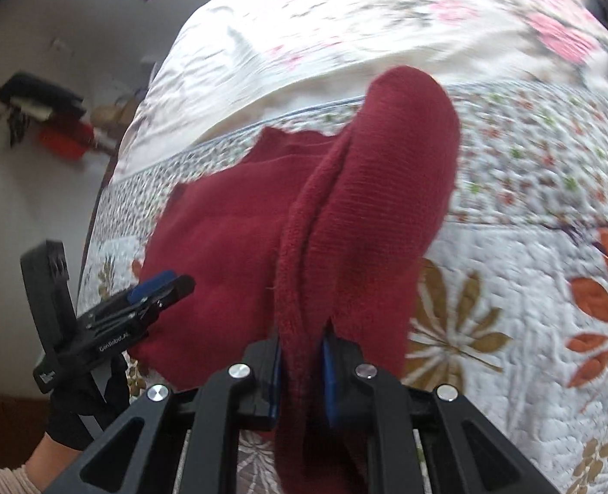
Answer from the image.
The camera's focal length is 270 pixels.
The camera sees the red sweater at <224, 242> at a depth of 289 mm.
Of the two, the point at <199, 213> and the point at <347, 187>, the one nearest the camera is the point at <347, 187>.
The range from the camera to the point at <452, 201> is 197 mm.
The front-to-back separation from the point at <452, 228> back to the point at <203, 255> is 105 mm.
